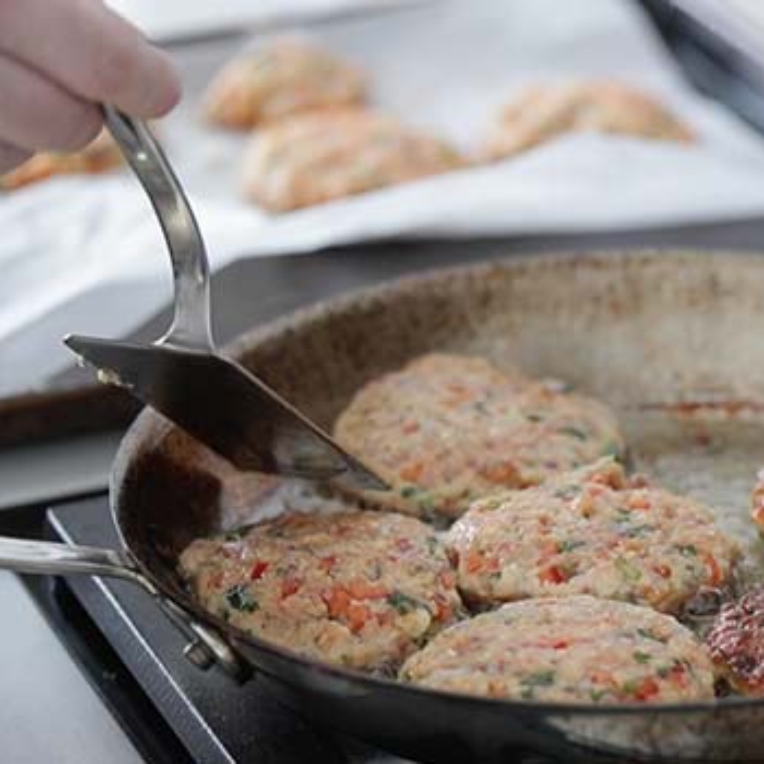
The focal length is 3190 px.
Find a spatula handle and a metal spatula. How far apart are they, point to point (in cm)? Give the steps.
Spatula handle: pixel (171, 230), depth ~ 94.8 cm
Metal spatula: pixel (195, 356), depth ~ 90.6 cm
Difference in the image plane ~ 4.0 cm
Depth difference = 94.8 - 90.6 = 4.2 cm
Total distance = sqrt(difference in the image plane**2 + depth difference**2) = sqrt(4.0**2 + 4.2**2) = 5.8 cm
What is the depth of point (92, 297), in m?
1.11
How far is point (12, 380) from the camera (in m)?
1.06
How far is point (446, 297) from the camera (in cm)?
103.6
